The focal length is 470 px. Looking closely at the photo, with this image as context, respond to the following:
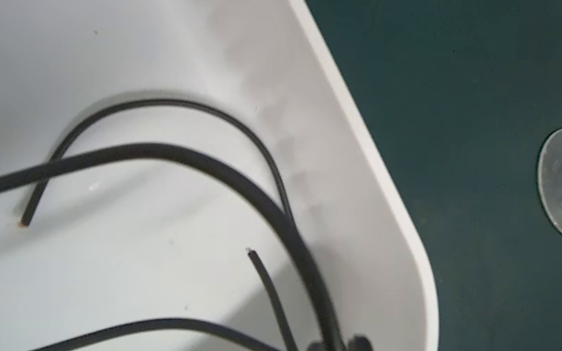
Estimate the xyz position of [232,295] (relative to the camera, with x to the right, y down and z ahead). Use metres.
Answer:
(-0.019, 0.046, 0.210)

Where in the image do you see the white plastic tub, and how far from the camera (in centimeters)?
(322,108), 17.2 centimeters

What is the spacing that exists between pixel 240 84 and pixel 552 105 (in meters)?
0.218

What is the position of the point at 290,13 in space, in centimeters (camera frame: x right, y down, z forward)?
(0.4, -5.3, 15.9)

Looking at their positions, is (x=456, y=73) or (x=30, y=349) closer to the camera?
(x=30, y=349)

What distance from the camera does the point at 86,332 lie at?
0.190 meters

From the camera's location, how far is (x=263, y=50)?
0.607 feet

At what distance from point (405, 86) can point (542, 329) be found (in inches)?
6.26

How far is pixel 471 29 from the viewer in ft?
0.898

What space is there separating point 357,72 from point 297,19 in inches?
3.59

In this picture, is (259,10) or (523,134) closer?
(259,10)

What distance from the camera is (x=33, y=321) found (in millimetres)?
183

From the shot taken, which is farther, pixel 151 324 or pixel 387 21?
pixel 387 21

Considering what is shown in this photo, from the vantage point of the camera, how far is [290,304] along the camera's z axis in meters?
0.218

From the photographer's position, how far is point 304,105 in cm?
18.0

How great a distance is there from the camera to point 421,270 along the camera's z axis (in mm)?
171

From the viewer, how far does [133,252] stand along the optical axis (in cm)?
19.6

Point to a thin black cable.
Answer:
[134, 151]

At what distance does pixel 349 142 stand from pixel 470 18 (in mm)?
162
